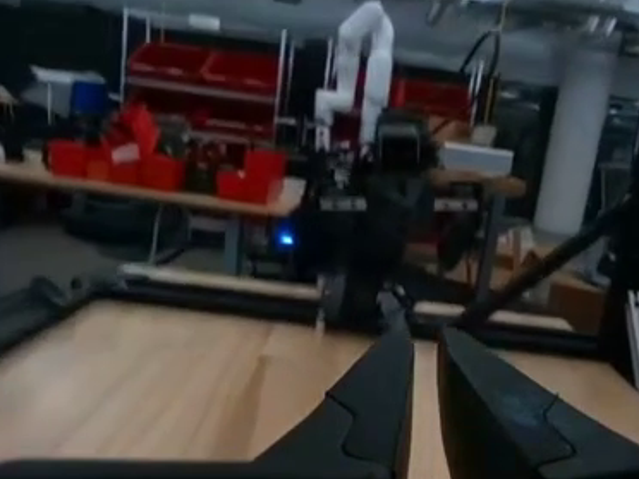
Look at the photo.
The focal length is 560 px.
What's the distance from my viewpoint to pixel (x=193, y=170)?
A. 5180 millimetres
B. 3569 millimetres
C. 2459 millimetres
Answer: C.
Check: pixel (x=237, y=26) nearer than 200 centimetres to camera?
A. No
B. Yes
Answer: A.
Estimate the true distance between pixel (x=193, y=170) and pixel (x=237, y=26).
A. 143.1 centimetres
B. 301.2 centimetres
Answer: B.
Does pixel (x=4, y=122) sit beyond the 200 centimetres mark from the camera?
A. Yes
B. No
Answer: A.
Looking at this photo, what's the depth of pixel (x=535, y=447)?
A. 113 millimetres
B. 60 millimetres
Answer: B.
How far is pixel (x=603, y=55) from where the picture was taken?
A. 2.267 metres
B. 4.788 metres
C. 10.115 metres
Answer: B.
